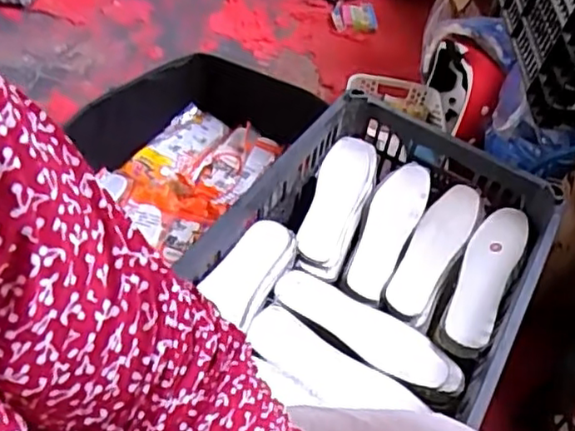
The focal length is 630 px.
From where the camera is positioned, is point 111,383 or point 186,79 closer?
point 111,383

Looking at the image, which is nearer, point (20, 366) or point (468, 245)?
point (20, 366)

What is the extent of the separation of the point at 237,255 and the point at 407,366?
0.23m

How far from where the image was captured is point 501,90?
40.57 inches

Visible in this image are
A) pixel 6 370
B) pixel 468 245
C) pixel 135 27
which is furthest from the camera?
pixel 135 27

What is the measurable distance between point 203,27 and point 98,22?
23.7cm

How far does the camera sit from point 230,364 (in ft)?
1.15

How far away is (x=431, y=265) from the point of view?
2.704 ft

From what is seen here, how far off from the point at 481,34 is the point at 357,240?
548 mm

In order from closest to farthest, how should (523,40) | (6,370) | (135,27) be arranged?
1. (6,370)
2. (523,40)
3. (135,27)

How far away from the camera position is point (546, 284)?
0.90 meters

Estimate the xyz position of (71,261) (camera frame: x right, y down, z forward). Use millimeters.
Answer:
(-81, 17, 251)

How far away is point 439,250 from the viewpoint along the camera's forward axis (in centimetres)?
83.9

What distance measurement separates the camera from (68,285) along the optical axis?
25.1 centimetres

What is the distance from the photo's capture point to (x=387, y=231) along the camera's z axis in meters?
0.85

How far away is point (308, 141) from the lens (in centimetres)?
84.5

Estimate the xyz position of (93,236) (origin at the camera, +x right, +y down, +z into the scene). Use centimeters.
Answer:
(-7.9, 0.8, 27.2)

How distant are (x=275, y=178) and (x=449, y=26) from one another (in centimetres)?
59.6

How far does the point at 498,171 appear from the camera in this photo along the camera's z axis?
84.7 centimetres

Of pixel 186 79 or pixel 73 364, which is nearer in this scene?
pixel 73 364

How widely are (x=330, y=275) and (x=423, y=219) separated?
0.16 metres

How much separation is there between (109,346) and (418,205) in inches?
25.36

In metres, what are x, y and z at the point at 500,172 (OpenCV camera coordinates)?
(0.297, -0.059, 0.847)
